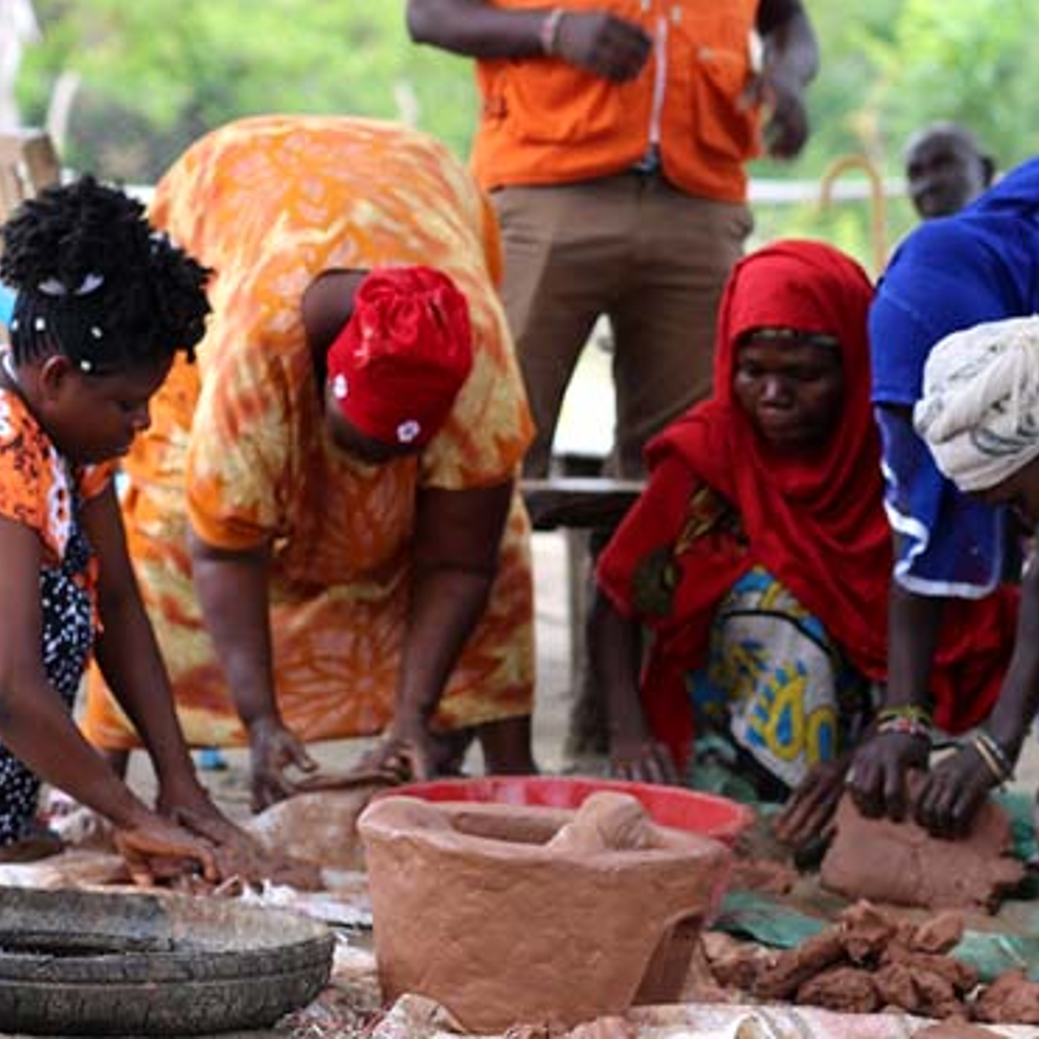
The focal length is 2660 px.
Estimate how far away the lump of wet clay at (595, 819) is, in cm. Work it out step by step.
Opposite edges: (545, 845), (657, 834)
Real span ~ 13.8 cm
Span in pixels = sqrt((657 - 545)**2 + (845 - 834)**2) = 113 px
Depth = focal length * real span / span in pixels = 2660 * 13.8 / 113 = 324.8 cm
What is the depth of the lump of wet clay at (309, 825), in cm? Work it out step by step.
Opposite edges: (249, 827), (386, 784)
Real span ~ 22.6 cm
Span in pixels = sqrt((386 - 249)**2 + (827 - 784)**2) = 144 px
Depth = focal length * real span / span in pixels = 2660 * 22.6 / 144 = 417.5 cm
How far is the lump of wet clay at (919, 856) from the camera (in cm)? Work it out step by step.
Opposite edges: (820, 867), (1026, 870)
Real span ~ 33.4 cm
Span in pixels = sqrt((1026 - 820)**2 + (870 - 867)**2) = 206 px
Depth = focal length * real span / span in pixels = 2660 * 33.4 / 206 = 431.3 cm
